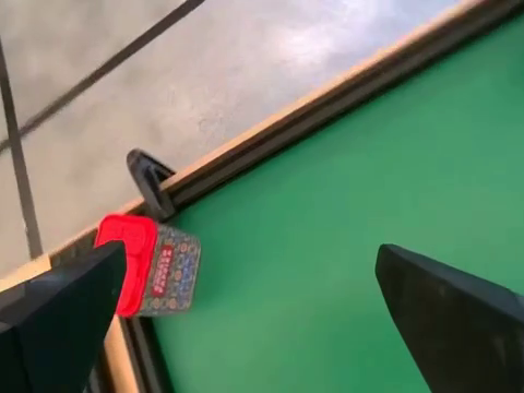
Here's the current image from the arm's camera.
Up or down in the image to point at the red box located at (150,280)? -> down
Left or right of the claw is the red box located at (150,280)? -> left
From the fingertips, how far forward (along the gripper axis) is the red box located at (150,280), in cm? Leave out the unit. -> 10.8
